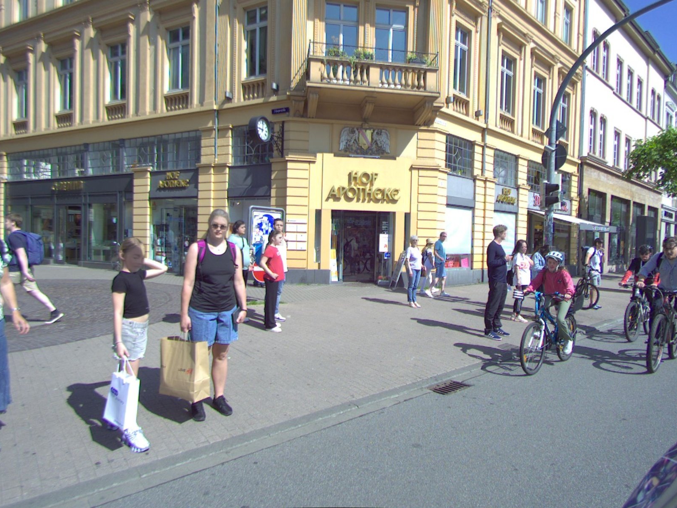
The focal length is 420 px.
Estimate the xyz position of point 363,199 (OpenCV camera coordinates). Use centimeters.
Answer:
(79, -167, 1332)

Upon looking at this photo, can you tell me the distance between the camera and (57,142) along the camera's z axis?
726 inches

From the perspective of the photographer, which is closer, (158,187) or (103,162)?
(158,187)

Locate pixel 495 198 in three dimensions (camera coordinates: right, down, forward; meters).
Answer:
(6.02, -2.04, 16.11)

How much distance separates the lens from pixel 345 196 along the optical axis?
43.5ft

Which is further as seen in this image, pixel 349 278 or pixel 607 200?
pixel 607 200

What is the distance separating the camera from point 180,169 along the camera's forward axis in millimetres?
15161

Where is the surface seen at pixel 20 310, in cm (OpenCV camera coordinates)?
(-233, 40, 308)

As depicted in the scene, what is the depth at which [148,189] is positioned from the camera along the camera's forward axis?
15907 mm

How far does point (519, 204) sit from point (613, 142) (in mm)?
12411

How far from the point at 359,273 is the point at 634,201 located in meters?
22.0

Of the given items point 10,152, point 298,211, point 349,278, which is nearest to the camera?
point 298,211

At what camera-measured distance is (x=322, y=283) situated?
1322 centimetres

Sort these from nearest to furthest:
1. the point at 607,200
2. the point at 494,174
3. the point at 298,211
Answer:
the point at 298,211 → the point at 494,174 → the point at 607,200

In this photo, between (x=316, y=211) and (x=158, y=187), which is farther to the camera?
(x=158, y=187)

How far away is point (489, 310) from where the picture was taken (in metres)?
7.16

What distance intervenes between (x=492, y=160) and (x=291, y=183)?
318 inches

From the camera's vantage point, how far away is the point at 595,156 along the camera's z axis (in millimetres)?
22150

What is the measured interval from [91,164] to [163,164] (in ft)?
12.9

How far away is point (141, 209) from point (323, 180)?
7.59 m

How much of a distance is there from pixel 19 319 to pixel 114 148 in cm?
1646

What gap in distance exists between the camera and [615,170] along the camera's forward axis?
24.6 metres

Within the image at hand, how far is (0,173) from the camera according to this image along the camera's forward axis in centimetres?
2039
